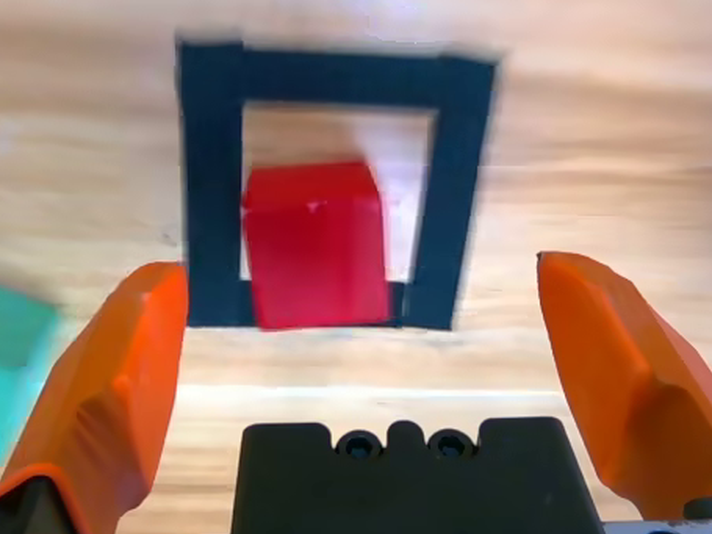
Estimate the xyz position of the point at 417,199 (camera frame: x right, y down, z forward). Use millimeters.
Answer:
(21, -24, 217)

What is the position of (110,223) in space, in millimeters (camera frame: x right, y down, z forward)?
(-85, -15, 208)

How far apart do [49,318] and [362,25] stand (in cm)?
14.6

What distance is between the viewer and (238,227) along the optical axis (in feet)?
0.704

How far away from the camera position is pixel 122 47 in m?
0.184

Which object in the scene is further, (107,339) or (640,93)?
(640,93)

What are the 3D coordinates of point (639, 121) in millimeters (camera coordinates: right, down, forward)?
(97, -50, 214)

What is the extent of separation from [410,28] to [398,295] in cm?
9.5

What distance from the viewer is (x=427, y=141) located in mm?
209

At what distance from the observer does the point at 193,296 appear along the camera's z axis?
22.4 centimetres

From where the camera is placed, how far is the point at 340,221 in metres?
0.175

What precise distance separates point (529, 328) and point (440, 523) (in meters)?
0.191

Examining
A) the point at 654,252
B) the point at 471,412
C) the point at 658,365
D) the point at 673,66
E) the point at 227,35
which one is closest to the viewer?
the point at 658,365

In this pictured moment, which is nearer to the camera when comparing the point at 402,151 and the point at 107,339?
the point at 107,339

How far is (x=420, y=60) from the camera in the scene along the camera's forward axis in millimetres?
197

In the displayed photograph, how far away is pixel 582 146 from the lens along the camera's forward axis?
216 millimetres

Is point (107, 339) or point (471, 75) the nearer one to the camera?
point (107, 339)

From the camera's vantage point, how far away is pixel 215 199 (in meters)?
0.209

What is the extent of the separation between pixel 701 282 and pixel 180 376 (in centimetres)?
20.7

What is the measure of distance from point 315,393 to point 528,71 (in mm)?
144

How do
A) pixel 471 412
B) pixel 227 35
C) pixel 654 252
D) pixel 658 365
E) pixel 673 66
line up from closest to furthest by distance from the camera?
pixel 658 365 → pixel 227 35 → pixel 673 66 → pixel 654 252 → pixel 471 412

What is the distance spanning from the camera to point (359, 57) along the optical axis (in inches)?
7.63

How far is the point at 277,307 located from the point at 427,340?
0.080 metres
